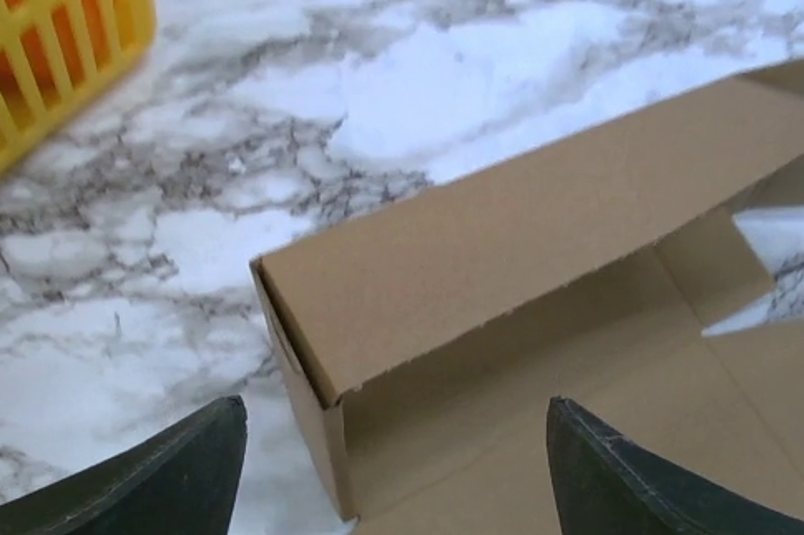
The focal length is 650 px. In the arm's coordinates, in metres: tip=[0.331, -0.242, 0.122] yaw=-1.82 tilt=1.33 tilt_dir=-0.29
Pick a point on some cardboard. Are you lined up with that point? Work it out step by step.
Cardboard: pixel (567, 271)
Where the gripper would land if it went straight down: (360, 505)
Error right in the image ≈ 0.045 m
Error up in the image ≈ 0.041 m
Image right, in the arm's axes = (cos(yaw), sin(yaw)) = (cos(-1.82), sin(-1.82)) = (-0.247, -0.969)
Image up, in the arm's axes = (-sin(yaw), cos(yaw)) = (0.969, -0.247)
Move = error right × image right + error up × image up = 0.045 × (-0.247, -0.969) + 0.041 × (0.969, -0.247) = (0.029, -0.054) m
New position = tip + move = (0.331, -0.242) + (0.029, -0.054) = (0.360, -0.296) m
Length of the move = √(0.029² + (-0.054)²) = 0.061 m
Lined up (within 0.02 m)? 0.061 ≥ 0.02, so no
